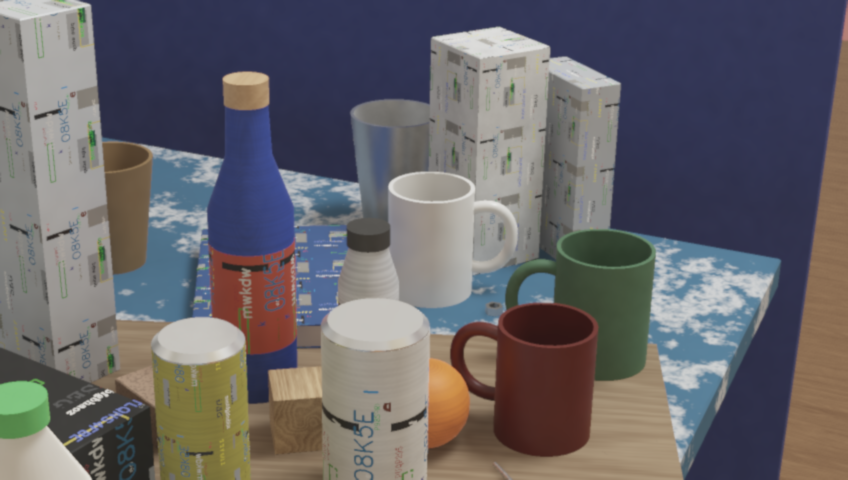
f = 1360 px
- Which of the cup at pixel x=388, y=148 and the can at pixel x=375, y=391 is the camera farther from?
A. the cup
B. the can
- A.
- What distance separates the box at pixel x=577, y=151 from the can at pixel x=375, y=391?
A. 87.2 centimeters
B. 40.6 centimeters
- B.
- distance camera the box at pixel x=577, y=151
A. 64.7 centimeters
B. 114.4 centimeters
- B.
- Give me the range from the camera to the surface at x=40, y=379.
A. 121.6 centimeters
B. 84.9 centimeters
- B.
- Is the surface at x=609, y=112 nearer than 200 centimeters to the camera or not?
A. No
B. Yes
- B.
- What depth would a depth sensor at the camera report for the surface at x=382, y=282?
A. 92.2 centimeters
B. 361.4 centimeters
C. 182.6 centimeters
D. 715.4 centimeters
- A.
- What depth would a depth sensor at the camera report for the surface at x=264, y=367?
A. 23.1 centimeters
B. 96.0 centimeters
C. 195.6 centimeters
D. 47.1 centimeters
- B.
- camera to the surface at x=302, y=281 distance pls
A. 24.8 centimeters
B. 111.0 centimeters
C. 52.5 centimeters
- B.
